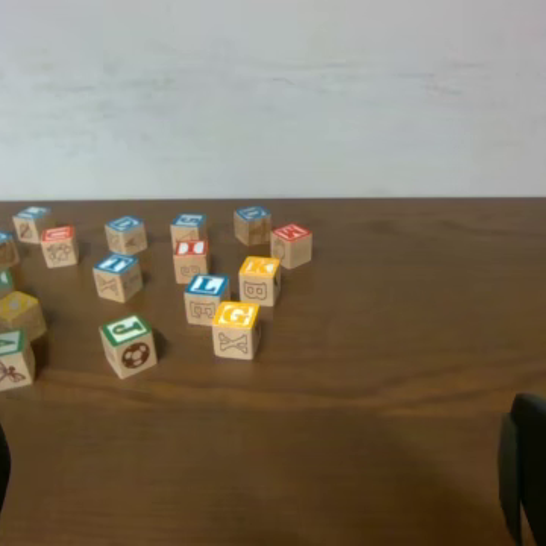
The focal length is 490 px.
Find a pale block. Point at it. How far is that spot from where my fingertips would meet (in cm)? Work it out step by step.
Where the fingertips would meet: at (243, 451), depth ≈ 9.5 cm
Pale block: at (125, 334), depth ≈ 34.5 cm
Forward = object depth − fingertip depth = 34.5 − 9.5 = 25.0 cm
Right of the fingertips ≈ -8.3 cm
Down from the fingertips ≈ 1.0 cm
Total distance = √(forward² + right² + down²) = √(25.0² + (-8.3)² + 1.0²) = 26.4 cm
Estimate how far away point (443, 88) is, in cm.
53.7
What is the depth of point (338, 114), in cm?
56.1
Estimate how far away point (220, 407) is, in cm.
32.4
